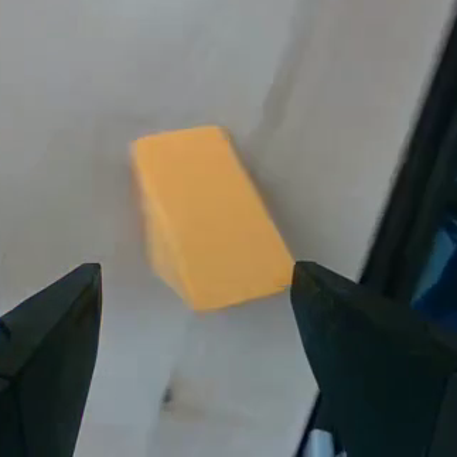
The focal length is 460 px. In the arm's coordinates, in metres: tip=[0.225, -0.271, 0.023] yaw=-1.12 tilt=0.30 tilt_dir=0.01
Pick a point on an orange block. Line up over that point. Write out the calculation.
Orange block: pixel (210, 217)
Where the gripper would land: (201, 281)
Offset right in the image ≈ 0.004 m
Offset up in the image ≈ 0.016 m
Image right, in the arm's axes = (cos(yaw), sin(yaw)) = (cos(-1.12), sin(-1.12)) = (0.436, -0.900)
Image up, in the arm's axes = (-sin(yaw), cos(yaw)) = (0.900, 0.436)
Move = offset right * image right + offset up * image up = 0.004 * (0.436, -0.900) + 0.016 * (0.900, 0.436) = (0.016, 0.003) m
Goal = tip + move = (0.225, -0.271) + (0.016, 0.003) = (0.241, -0.268) m
Length of the move = sqrt(0.016^2 + 0.003^2) = 0.016 m
Already lined up (within 0.02 m)? 0.016 < 0.02, so yes
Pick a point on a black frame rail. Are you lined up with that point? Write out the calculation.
Black frame rail: pixel (444, 160)
Where the gripper would land: (201, 281)
Offset right in the image ≈ 0.090 m
Offset up in the image ≈ 0.031 m
Image right, in the arm's axes = (cos(yaw), sin(yaw)) = (cos(-1.12), sin(-1.12)) = (0.436, -0.900)
Image up, in the arm's axes = (-sin(yaw), cos(yaw)) = (0.900, 0.436)
Move = offset right * image right + offset up * image up = 0.090 * (0.436, -0.900) + 0.031 * (0.900, 0.436) = (0.067, -0.067) m
Goal = tip + move = (0.225, -0.271) + (0.067, -0.067) = (0.292, -0.338) m
Length of the move = sqrt(0.067^2 + (-0.067)^2) = 0.095 m
Lined up (within 0.02 m)? 0.095 >= 0.02, so no
